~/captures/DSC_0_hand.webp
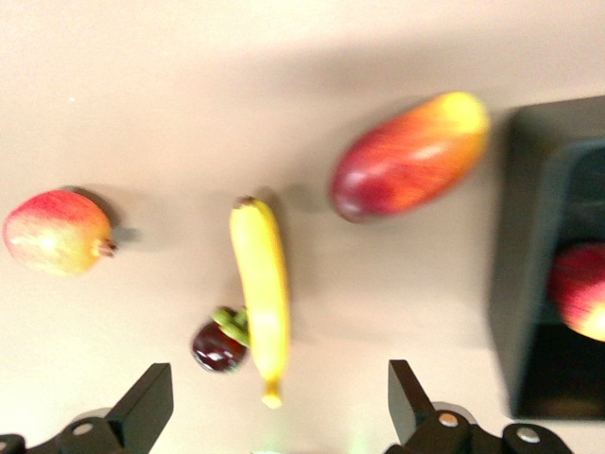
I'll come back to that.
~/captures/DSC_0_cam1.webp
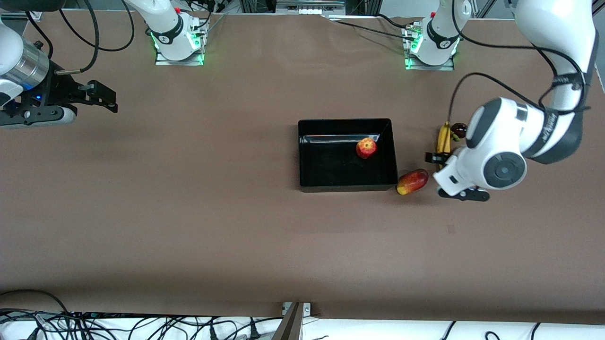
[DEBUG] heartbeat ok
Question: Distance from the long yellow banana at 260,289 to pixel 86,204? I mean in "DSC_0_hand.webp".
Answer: approximately 176 millimeters

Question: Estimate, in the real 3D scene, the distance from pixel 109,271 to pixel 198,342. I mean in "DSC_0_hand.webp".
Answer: approximately 128 millimeters

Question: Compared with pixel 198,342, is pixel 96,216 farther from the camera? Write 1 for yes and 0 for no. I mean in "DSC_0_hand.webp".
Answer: 0

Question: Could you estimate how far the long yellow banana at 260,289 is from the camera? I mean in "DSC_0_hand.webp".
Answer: approximately 337 millimeters

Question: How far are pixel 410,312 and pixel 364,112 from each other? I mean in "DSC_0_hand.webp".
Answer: approximately 215 millimeters

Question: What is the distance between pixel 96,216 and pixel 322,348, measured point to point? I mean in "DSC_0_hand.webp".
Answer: approximately 276 millimeters

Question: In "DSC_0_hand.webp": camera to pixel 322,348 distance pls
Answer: approximately 429 millimeters

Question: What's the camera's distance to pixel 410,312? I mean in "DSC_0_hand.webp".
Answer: approximately 383 millimeters

